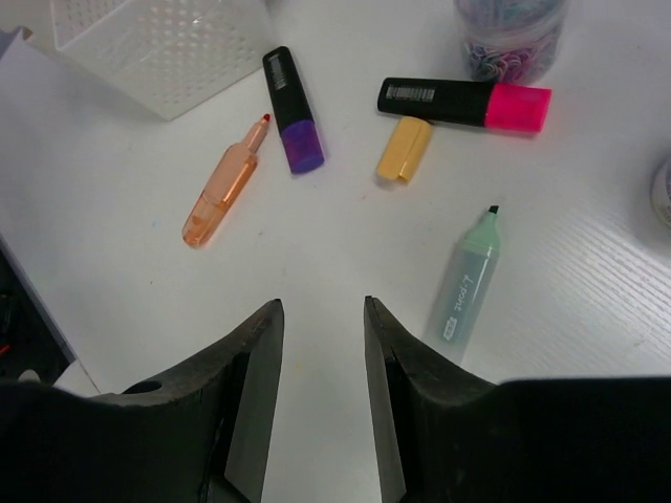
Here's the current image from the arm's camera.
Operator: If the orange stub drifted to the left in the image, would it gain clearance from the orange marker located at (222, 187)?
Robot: no
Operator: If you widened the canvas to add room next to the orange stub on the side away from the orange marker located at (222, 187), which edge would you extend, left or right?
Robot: right
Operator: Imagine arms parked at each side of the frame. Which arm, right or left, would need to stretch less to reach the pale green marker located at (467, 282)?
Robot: right
